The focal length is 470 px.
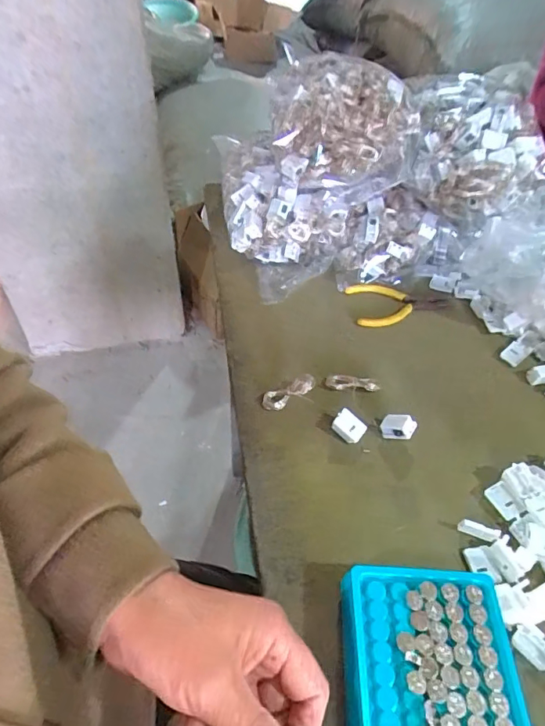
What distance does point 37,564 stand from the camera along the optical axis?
255mm

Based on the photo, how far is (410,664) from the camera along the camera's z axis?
0.900 ft

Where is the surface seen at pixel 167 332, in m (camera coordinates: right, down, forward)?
(-0.299, -0.088, 1.343)

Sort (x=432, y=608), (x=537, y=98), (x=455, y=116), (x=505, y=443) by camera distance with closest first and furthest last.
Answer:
(x=432, y=608) → (x=505, y=443) → (x=455, y=116) → (x=537, y=98)

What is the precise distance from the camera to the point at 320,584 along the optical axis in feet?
1.121

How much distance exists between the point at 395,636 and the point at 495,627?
0.208 ft

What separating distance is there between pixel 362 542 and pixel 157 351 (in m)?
1.080

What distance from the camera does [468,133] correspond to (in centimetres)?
46.5

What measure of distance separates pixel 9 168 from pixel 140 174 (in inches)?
9.93

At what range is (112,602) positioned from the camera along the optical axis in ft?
0.767

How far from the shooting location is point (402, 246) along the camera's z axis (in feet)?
1.690

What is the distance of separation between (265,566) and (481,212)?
41.1 cm

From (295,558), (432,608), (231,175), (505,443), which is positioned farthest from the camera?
(231,175)

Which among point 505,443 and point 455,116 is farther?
point 455,116

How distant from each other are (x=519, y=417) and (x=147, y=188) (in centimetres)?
91.2

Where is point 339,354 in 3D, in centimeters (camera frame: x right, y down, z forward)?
(6.8, -0.8, 48.0)

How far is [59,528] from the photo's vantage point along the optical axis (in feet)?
0.837

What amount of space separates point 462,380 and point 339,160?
247 millimetres

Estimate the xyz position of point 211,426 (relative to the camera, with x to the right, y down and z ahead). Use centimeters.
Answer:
(-15.8, 16.6, 122.1)

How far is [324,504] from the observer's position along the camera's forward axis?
1.233 ft

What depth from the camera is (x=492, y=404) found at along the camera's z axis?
45.6cm

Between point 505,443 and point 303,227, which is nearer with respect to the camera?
point 505,443
